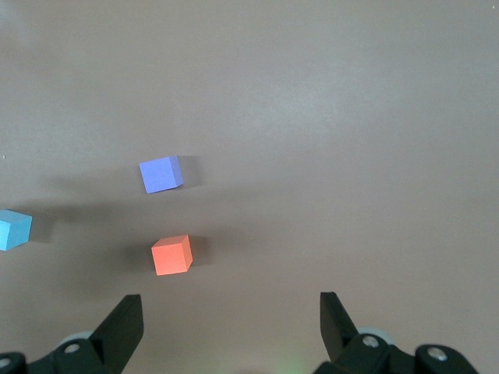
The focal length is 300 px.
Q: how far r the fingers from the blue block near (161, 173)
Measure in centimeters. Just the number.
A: 44.8
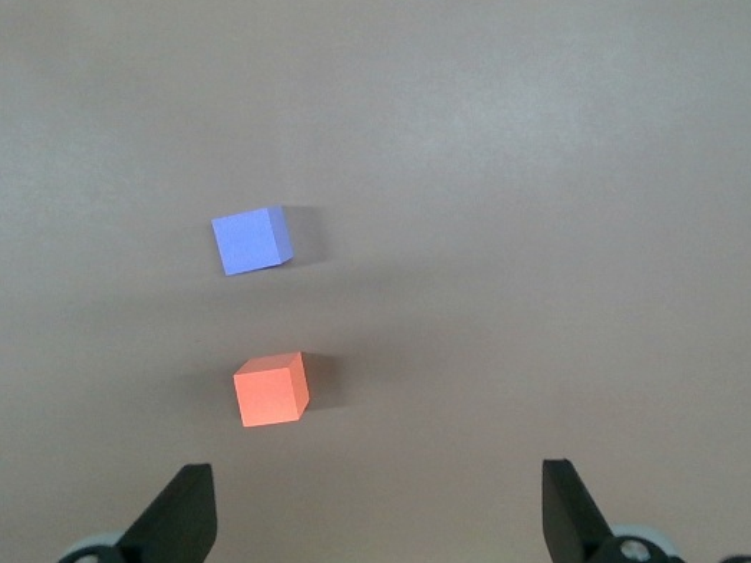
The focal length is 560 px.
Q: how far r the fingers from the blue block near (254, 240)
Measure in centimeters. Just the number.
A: 44.5
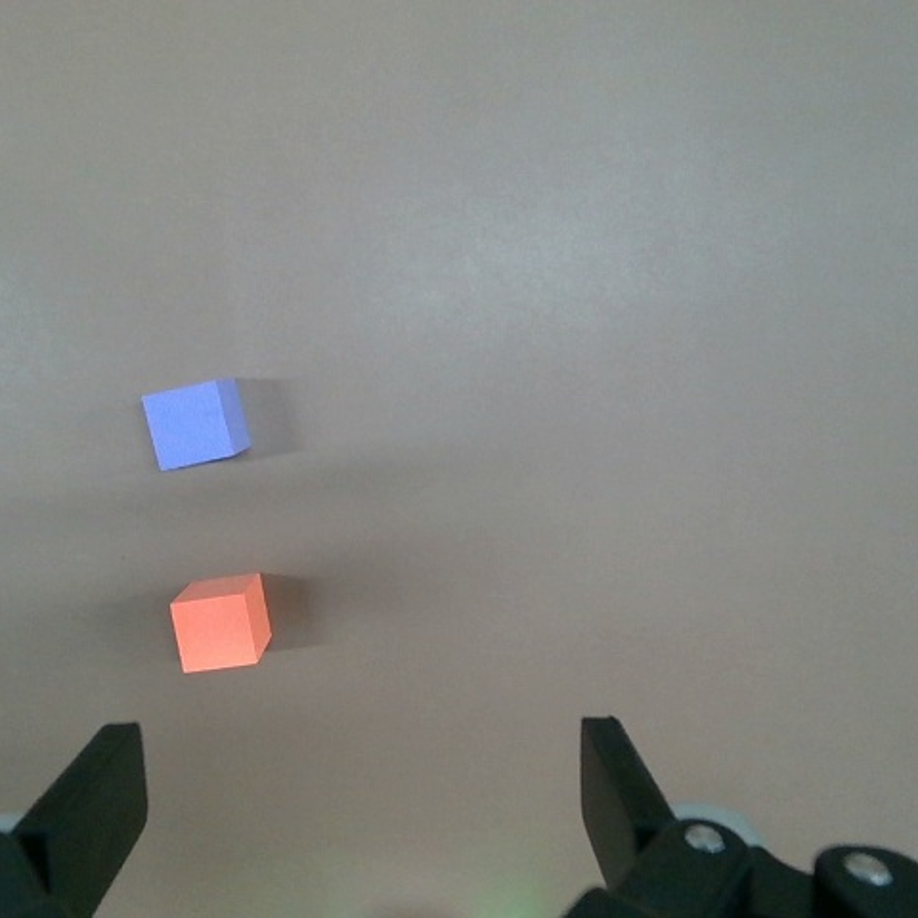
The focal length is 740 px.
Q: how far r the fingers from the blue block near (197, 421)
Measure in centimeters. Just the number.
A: 44.4
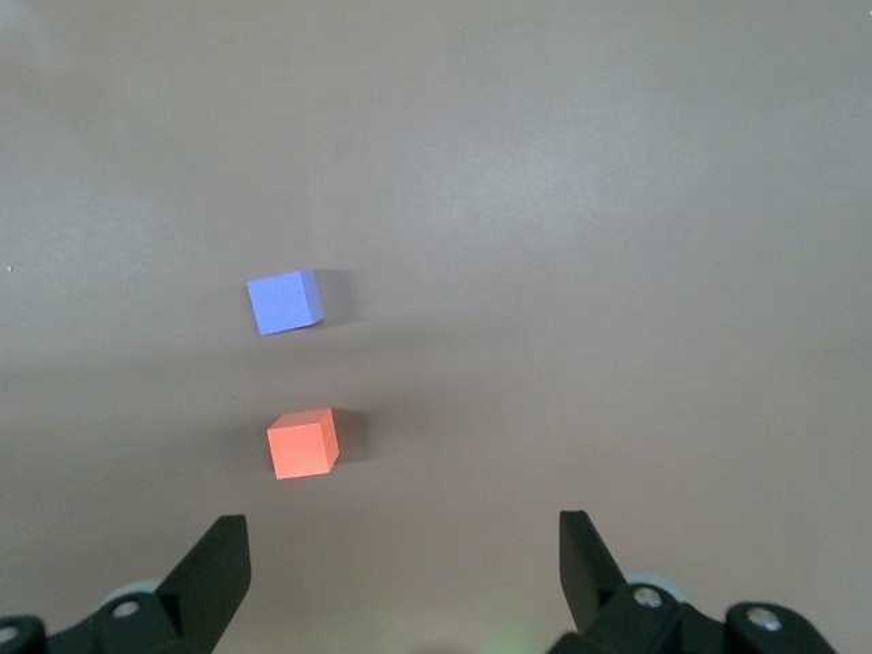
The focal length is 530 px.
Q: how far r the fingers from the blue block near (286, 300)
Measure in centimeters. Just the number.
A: 44.4
